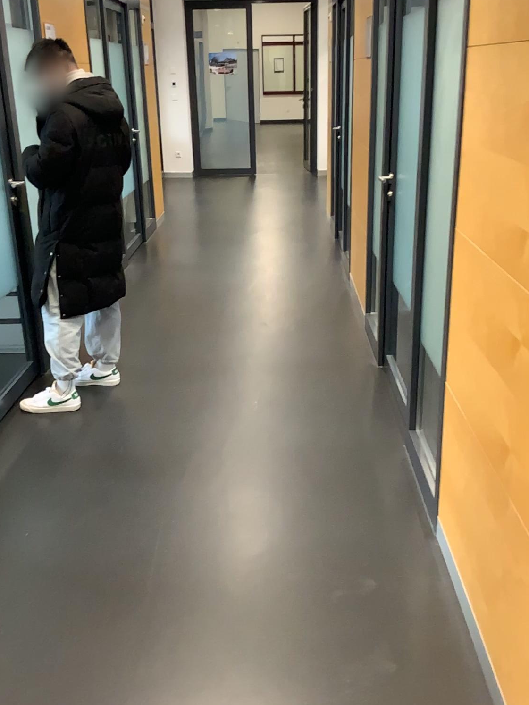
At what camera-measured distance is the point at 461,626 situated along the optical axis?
85.0 inches

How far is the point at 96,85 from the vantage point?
3.38m

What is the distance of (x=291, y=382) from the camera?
3.86 meters

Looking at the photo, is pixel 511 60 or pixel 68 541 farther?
pixel 68 541

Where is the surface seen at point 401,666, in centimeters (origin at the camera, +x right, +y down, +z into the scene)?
(37, 84, 204)

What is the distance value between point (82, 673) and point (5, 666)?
22 cm

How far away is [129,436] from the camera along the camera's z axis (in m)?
3.37

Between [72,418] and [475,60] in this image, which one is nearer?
[475,60]

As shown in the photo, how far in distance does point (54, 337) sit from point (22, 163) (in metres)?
0.88

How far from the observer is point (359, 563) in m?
2.47

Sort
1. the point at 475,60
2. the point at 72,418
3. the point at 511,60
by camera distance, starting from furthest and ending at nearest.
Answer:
the point at 72,418 → the point at 475,60 → the point at 511,60

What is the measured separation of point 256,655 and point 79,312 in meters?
2.06

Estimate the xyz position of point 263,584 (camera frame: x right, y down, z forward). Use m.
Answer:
(0.00, 0.73, 2.39)

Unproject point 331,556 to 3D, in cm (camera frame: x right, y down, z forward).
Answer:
(22, 67, 251)

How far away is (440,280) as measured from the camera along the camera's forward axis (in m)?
2.37

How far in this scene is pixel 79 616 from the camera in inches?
89.3

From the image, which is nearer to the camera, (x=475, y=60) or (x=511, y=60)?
(x=511, y=60)

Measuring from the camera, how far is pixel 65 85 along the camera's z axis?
11.0ft

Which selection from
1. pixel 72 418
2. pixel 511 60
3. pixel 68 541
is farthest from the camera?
pixel 72 418

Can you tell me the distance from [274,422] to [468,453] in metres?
1.44

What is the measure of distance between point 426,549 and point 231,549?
650 millimetres

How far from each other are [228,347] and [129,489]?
1570 mm

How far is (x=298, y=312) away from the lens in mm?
4938
